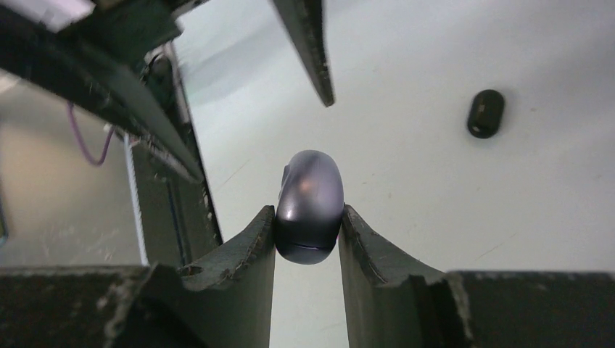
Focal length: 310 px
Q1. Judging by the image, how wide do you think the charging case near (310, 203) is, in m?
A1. 0.026

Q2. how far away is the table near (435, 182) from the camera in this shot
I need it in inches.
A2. 15.8

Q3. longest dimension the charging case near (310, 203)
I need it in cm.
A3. 4.9

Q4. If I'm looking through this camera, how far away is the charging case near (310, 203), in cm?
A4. 12.2

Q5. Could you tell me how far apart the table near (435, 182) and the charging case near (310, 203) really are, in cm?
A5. 32.2

